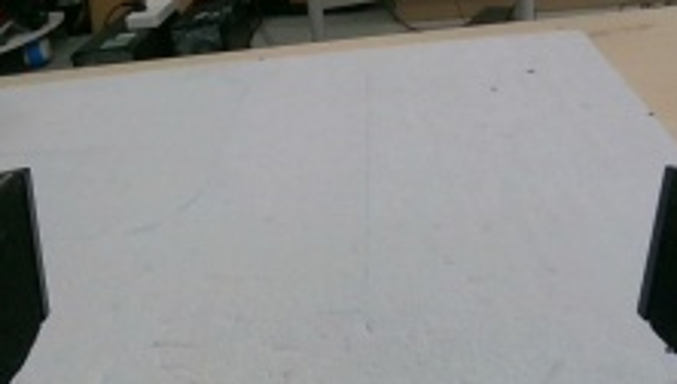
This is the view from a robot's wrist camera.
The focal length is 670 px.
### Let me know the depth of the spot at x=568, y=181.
~26.9 cm

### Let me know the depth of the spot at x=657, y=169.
~27.0 cm

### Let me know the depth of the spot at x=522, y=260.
~23.0 cm

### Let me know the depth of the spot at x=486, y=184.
~27.4 cm

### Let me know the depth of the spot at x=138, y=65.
~47.1 cm

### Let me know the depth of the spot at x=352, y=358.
~19.8 cm

